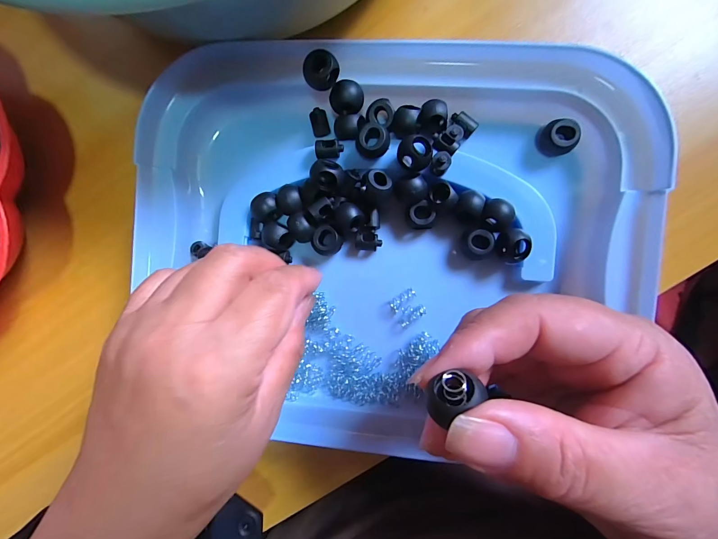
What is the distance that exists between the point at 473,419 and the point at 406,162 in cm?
12.7

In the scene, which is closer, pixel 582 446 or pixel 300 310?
pixel 582 446

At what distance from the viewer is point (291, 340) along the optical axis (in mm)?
153

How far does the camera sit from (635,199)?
6.24 inches

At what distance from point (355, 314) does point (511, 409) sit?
11.3 cm

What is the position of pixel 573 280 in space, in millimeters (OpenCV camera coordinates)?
(116, 6, 179)

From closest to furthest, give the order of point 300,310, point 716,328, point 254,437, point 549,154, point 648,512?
point 648,512 → point 254,437 → point 300,310 → point 549,154 → point 716,328

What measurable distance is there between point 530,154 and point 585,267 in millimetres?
68

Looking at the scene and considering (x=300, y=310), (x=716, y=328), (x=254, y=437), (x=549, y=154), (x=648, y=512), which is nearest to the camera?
(x=648, y=512)

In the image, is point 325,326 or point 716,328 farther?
point 716,328

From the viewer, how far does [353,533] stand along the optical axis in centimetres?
21.4

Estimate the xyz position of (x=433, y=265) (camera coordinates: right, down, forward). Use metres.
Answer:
(0.043, -0.002, 0.189)

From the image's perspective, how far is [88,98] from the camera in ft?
0.70

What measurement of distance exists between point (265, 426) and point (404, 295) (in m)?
0.10

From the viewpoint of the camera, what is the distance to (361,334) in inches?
7.63

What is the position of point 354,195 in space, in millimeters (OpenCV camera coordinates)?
(-3, -41, 185)

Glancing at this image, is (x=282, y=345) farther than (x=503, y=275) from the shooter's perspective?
No

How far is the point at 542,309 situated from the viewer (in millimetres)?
102

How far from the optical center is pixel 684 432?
3.71 inches

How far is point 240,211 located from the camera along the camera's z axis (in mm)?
193

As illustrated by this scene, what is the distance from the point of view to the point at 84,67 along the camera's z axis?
21.6cm

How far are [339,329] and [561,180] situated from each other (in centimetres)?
15.0

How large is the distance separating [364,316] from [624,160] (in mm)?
154
